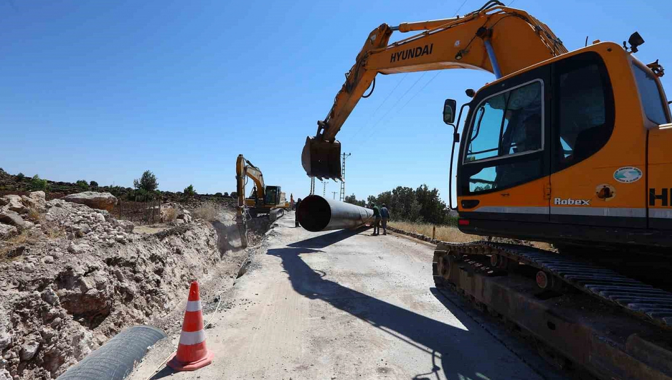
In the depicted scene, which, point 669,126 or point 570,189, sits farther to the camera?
point 570,189

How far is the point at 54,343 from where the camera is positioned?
16.1ft

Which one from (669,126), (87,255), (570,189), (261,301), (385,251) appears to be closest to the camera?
(669,126)

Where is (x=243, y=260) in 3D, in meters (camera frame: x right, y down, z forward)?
(-3.57, 2.71, 13.18)

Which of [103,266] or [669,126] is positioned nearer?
[669,126]

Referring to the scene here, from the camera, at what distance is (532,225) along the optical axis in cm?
348

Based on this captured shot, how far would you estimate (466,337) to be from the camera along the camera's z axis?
13.1 feet

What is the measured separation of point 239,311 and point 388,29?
6.90 metres

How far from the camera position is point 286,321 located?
14.8 ft

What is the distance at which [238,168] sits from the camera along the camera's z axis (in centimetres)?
1529

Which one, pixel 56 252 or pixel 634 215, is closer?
pixel 634 215

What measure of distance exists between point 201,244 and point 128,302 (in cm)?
606

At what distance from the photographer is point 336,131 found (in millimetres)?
10180

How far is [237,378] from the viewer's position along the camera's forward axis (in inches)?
119

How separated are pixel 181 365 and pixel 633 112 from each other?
14.8 feet

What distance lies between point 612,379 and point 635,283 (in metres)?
0.84

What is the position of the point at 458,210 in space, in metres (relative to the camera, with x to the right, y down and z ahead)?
(1.61, 0.27, 4.52)

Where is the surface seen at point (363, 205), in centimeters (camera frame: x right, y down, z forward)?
(336, 186, 4147)

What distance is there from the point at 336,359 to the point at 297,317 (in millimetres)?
1328

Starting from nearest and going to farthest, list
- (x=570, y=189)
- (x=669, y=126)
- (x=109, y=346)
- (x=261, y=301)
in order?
(x=669, y=126) < (x=570, y=189) < (x=109, y=346) < (x=261, y=301)

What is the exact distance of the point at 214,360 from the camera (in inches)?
131

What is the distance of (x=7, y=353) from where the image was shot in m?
4.23

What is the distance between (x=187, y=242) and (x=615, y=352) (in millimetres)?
11633
